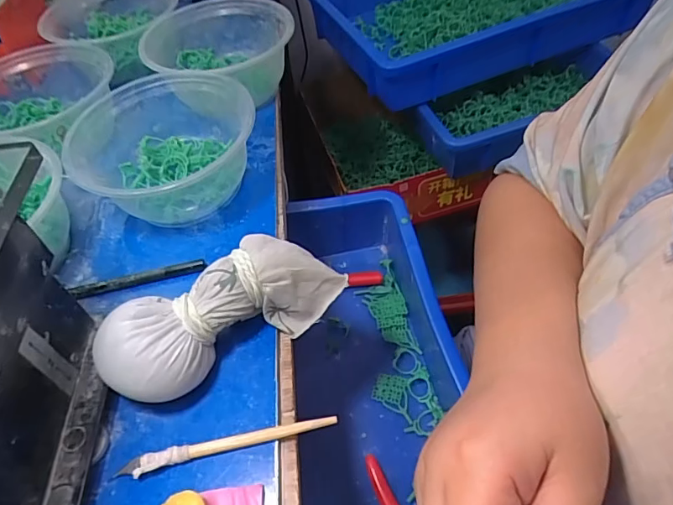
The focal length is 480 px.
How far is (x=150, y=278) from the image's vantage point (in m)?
0.33

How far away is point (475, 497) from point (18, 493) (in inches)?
7.99

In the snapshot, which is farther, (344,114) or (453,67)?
(344,114)

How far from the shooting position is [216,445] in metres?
0.26

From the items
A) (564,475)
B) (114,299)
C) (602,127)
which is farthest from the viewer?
(114,299)

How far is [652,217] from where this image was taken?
0.720ft

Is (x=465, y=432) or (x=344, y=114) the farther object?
(x=344, y=114)

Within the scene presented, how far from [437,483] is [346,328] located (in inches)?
10.87

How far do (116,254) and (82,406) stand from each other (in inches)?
4.86

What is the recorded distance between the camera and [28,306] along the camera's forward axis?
0.780 ft

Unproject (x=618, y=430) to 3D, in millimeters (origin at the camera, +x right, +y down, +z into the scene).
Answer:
(122, 77, 208)

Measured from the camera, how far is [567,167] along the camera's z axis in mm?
275

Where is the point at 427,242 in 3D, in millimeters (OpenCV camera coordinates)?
(221, -25, 1170)

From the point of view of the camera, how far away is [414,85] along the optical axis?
574mm

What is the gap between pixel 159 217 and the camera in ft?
1.17

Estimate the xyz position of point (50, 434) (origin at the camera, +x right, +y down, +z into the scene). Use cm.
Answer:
(-14.8, 9.4, 24.9)

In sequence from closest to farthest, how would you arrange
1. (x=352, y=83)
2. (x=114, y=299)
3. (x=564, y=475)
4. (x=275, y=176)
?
(x=564, y=475)
(x=114, y=299)
(x=275, y=176)
(x=352, y=83)

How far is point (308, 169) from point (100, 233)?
567 millimetres

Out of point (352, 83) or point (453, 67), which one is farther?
point (352, 83)

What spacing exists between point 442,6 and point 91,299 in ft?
2.09

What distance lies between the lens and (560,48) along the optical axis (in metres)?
0.63

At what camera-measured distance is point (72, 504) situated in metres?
0.23

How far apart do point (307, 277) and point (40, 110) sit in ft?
1.02
